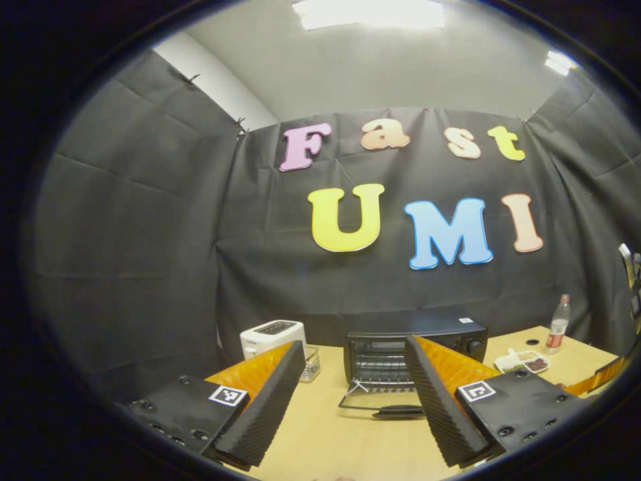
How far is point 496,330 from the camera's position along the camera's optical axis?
0.593 m

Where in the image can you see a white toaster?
[271, 337]

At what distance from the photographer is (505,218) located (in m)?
0.695

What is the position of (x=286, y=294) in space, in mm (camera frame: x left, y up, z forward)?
(159, -271, 922)

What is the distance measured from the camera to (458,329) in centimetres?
39.0

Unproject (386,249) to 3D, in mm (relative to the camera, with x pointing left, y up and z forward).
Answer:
(-274, -42, 851)

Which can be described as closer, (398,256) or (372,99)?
(398,256)

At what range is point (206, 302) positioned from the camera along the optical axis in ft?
2.863

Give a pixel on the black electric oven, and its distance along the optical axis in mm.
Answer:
(441,326), 439 mm

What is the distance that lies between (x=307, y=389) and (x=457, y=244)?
83.0 cm

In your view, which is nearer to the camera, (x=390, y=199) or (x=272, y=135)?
(x=390, y=199)

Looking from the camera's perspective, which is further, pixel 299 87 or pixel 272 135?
pixel 299 87

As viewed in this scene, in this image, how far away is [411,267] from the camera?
801mm

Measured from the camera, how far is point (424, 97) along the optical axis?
1818mm

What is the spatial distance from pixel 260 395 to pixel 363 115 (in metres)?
1.453

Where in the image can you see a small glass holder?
(310, 363)

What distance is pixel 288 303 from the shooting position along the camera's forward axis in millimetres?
912

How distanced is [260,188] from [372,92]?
84.30 inches

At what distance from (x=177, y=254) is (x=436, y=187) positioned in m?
1.213

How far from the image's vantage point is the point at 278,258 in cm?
96.4
